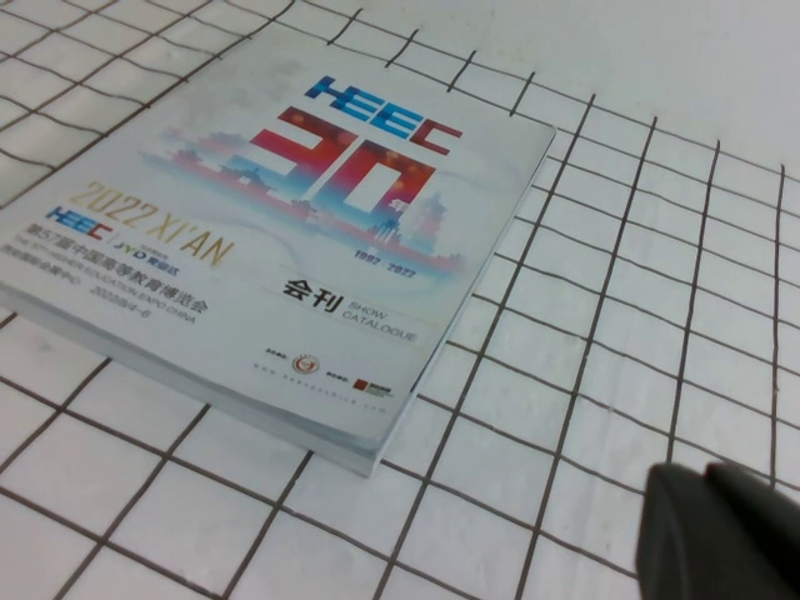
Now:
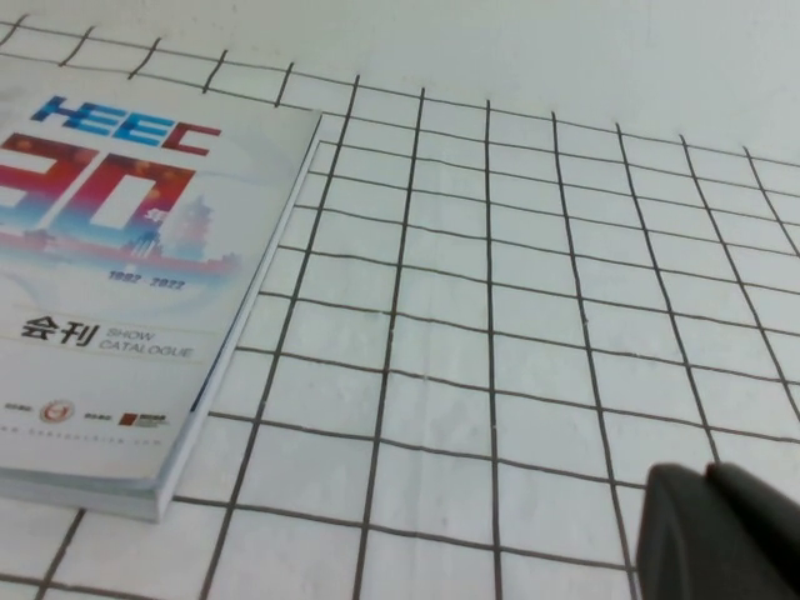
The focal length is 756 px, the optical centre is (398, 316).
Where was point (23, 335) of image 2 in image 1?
[284, 292]
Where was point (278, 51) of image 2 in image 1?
[521, 58]
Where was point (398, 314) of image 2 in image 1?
[594, 342]
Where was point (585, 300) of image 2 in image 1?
[780, 368]
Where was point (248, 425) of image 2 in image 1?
[448, 414]
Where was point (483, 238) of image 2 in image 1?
[688, 283]
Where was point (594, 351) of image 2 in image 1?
[779, 422]
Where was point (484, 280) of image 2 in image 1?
[682, 326]
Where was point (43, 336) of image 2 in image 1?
[299, 297]
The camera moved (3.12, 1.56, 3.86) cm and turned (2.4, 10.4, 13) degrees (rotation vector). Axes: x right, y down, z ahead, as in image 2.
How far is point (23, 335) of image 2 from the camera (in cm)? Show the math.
Same point in image 1: (284, 292)
Lens distortion: small
With the camera's turn undone = (284, 292) rotated by (-2.4, -10.4, -13) degrees = (140, 367)
Parallax in x = 140 - 23 = 117 px
Pixels from centre = 140 - 398 = -258 px
Depth = (focal length * move right - pixels from centre * move ahead) / parallax = (756 * 3.12 - (-258) * 3.86) / 117 = (2358.72 - (-995.88)) / 117 = 3354.6 / 117 = 28.7 cm
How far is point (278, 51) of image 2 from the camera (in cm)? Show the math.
Same point in image 1: (521, 58)
Lens distortion: small
With the camera's turn undone = (521, 58) rotated by (-2.4, -10.4, -13) degrees = (327, 89)
Parallax in x = 327 - 278 = 49 px
Pixels from centre = 327 - 398 = -71 px
Depth = (focal length * move right - pixels from centre * move ahead) / parallax = (756 * 3.12 - (-71) * 3.86) / 49 = (2358.72 - (-274.06)) / 49 = 2632.78 / 49 = 53.7 cm
